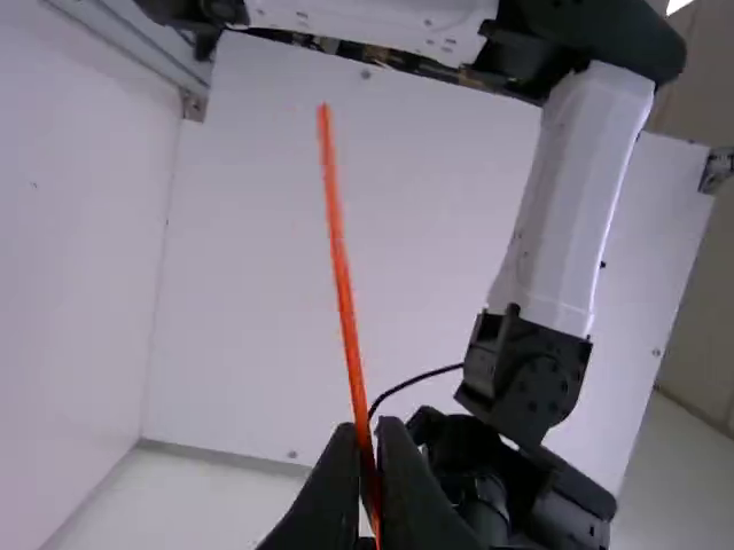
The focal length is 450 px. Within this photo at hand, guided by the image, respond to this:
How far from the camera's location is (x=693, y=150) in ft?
2.73

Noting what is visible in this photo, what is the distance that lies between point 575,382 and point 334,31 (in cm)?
28.6

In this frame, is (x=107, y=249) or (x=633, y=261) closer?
(x=107, y=249)

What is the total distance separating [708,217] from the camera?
0.85 meters

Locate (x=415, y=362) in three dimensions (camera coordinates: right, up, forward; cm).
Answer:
(9.2, -16.1, 87.9)

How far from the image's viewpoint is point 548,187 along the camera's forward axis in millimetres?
294

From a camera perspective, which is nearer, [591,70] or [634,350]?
[591,70]

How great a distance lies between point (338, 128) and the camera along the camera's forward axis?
0.79 metres

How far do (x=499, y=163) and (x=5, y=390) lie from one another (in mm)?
781

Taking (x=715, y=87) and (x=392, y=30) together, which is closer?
(x=392, y=30)

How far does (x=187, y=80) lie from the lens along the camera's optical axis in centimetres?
67.5

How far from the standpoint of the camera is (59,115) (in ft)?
1.51

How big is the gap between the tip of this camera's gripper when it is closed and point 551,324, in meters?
0.21

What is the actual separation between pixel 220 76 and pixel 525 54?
60.8 cm

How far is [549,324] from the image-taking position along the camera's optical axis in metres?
0.28

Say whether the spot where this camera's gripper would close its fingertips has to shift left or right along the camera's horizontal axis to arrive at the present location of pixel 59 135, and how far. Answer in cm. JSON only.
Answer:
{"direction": "left", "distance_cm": 32.6}

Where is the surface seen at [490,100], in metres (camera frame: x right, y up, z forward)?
(0.216, 0.319, 0.793)

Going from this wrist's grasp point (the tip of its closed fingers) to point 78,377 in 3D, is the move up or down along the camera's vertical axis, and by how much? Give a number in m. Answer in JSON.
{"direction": "down", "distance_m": 0.098}

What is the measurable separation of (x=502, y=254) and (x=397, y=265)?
0.20 meters

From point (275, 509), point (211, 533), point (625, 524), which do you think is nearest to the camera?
point (211, 533)

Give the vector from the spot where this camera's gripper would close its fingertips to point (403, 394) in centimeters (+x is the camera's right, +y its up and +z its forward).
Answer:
(6.8, -19.2, 79.8)

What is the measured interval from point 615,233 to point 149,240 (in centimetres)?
84.1

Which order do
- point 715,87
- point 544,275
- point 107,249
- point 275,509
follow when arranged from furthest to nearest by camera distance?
point 715,87 → point 275,509 → point 107,249 → point 544,275

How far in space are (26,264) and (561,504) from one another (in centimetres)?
53.2

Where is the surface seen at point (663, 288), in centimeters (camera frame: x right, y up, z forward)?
(58.0, -1.5, 87.7)

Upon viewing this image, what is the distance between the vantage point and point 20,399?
49.2 cm

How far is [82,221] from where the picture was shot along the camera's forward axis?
542mm
